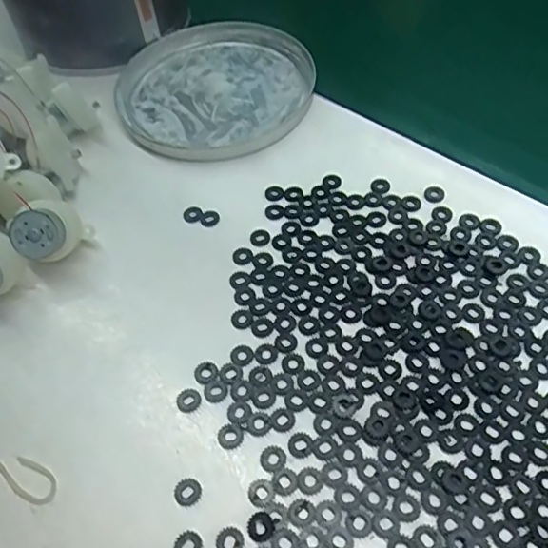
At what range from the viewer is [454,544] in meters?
0.208

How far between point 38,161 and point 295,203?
0.145 m

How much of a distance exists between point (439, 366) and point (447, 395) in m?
0.014

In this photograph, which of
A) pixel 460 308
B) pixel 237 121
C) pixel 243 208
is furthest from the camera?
pixel 237 121

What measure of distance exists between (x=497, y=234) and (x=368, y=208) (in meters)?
0.068

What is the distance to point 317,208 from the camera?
1.032 ft

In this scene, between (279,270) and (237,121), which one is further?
(237,121)

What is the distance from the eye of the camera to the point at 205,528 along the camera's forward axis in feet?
0.715

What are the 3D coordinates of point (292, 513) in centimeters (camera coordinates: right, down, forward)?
(0.7, 9.3, 21.9)

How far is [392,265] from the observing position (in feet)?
0.936

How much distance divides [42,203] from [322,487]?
0.608 ft

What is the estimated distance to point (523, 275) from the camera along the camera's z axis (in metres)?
0.278

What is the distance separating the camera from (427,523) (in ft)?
0.704

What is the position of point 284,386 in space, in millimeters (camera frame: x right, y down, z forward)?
(5, 50, 250)

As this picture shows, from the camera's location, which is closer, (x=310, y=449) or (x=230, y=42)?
(x=310, y=449)

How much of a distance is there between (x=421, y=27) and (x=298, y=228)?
150.6 cm

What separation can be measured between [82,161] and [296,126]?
134mm

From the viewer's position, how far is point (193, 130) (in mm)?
364

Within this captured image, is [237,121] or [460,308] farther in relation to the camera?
[237,121]

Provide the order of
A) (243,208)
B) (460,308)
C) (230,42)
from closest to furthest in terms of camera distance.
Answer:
(460,308)
(243,208)
(230,42)

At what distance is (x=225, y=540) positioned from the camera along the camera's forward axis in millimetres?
214

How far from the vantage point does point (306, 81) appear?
37.6 cm

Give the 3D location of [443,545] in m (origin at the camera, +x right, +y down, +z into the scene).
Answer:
(0.063, 0.100, 0.209)
